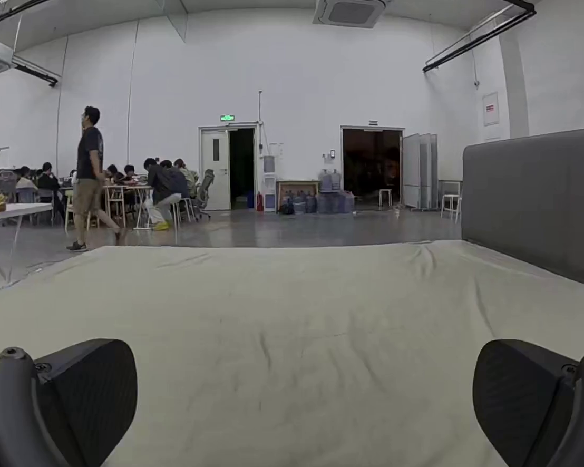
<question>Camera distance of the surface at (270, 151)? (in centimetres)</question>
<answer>Roughly 697.0 cm</answer>
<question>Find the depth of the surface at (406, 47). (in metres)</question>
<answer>Roughly 6.590 m</answer>
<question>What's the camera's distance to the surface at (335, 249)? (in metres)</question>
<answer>Roughly 1.427 m</answer>
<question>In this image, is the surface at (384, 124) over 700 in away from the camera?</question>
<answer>No</answer>
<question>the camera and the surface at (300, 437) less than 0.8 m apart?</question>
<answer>Yes</answer>
